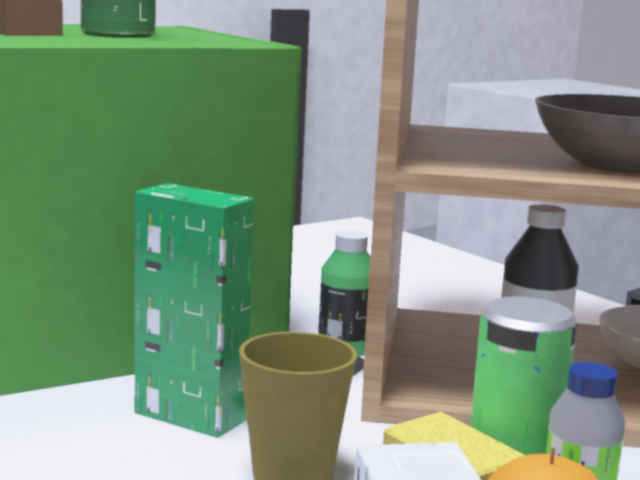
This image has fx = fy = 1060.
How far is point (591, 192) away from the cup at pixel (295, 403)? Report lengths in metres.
0.268
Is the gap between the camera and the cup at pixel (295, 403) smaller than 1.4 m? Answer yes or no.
Yes
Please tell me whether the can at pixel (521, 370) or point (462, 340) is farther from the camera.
point (462, 340)
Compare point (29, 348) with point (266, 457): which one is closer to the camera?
point (266, 457)
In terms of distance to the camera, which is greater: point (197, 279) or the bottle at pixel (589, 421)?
point (197, 279)
